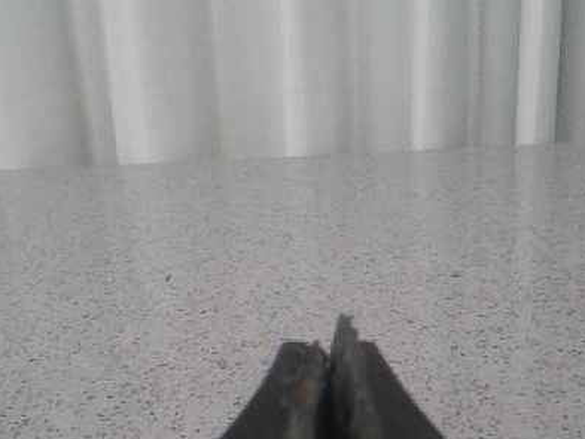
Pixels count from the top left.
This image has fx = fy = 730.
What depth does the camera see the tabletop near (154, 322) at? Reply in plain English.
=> The distance between the lens and the tabletop near (154, 322) is 39.6 centimeters.
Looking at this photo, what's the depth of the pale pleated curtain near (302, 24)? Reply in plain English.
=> The pale pleated curtain near (302, 24) lies at roughly 71.1 centimeters from the camera.
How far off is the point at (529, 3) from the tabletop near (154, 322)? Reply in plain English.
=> From the tabletop near (154, 322) to the point at (529, 3) it is 51.3 centimeters.
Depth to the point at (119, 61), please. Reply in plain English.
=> The estimated depth of the point at (119, 61) from the camera is 72.9 centimeters.
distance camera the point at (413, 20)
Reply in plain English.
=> From where the picture was taken, the point at (413, 20) is about 71.8 centimeters away.
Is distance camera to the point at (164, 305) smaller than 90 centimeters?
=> Yes.
